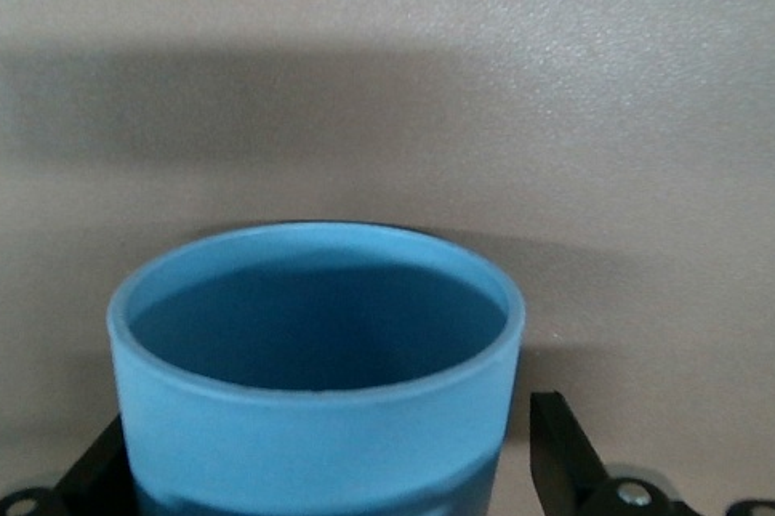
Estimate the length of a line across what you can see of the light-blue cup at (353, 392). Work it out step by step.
Real size: about 7.0 cm
Opposite edges: (119, 392), (509, 392)
Size in pixels = 509 - 119 = 390 px
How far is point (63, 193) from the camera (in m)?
0.15
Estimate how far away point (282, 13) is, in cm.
14.5
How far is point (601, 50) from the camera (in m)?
0.14
